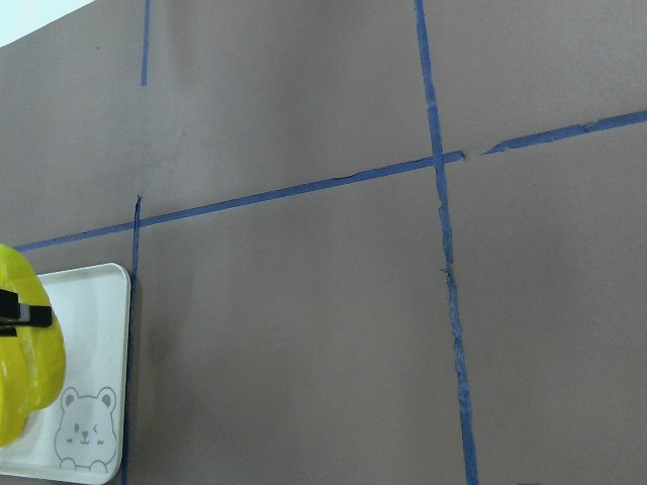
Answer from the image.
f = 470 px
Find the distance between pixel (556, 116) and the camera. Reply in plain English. 419 mm.
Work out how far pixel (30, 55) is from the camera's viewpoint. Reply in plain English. Approximately 820 mm.
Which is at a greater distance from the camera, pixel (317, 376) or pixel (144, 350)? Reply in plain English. Pixel (144, 350) is deeper.
